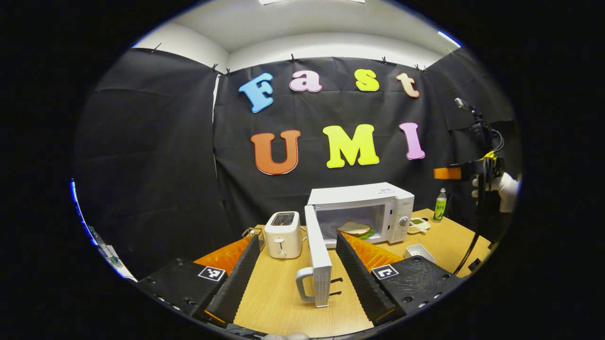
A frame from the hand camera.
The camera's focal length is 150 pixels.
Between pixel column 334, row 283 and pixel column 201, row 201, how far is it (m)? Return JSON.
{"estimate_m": 0.771}
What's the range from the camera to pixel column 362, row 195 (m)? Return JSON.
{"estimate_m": 0.516}
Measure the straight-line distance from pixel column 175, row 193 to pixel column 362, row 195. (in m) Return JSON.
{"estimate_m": 0.843}
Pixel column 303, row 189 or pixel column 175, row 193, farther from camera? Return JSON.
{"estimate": "pixel column 303, row 189"}
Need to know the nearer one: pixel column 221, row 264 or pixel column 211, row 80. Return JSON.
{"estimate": "pixel column 221, row 264"}
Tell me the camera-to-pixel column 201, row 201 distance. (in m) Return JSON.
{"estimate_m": 0.696}
